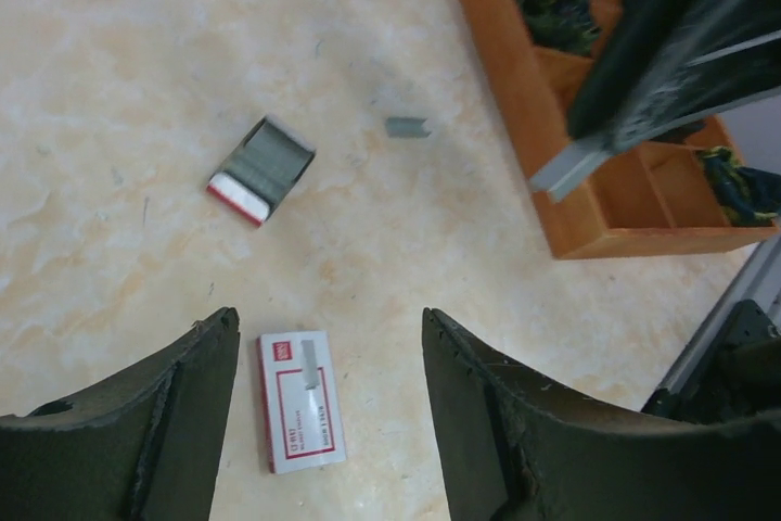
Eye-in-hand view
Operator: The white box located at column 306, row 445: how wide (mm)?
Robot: 39 millimeters
